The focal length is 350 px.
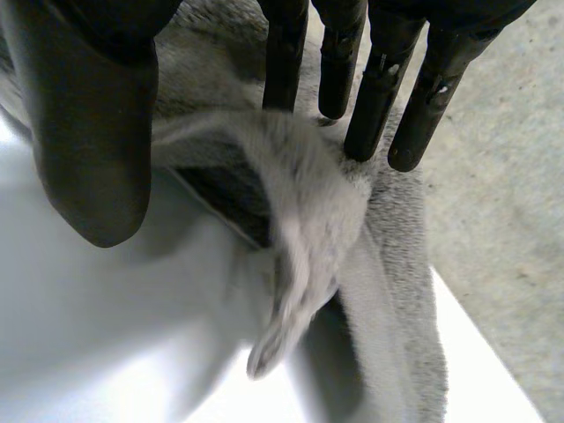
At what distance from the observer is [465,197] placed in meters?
0.580

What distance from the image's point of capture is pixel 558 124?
0.517 m

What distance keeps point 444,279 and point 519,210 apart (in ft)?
0.535

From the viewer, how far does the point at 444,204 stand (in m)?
0.594

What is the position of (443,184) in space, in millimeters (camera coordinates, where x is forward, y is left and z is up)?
(593, -282, 41)

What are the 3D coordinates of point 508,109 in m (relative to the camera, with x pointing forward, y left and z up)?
(0.543, -0.362, 0.156)

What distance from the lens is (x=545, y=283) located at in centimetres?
53.8

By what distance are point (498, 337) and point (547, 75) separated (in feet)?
1.380

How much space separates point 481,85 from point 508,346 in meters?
0.431

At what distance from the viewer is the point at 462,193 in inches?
22.89

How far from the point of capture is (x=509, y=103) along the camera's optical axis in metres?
0.541

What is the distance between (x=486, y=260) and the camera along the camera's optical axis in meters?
0.572

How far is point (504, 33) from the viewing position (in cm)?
53.7

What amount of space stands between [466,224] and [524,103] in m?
0.206

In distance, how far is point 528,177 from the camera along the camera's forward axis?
53.8 centimetres

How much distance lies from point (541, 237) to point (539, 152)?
0.431 feet

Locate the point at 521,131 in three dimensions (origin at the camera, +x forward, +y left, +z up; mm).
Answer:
(538, -379, 120)

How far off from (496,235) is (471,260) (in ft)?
0.183
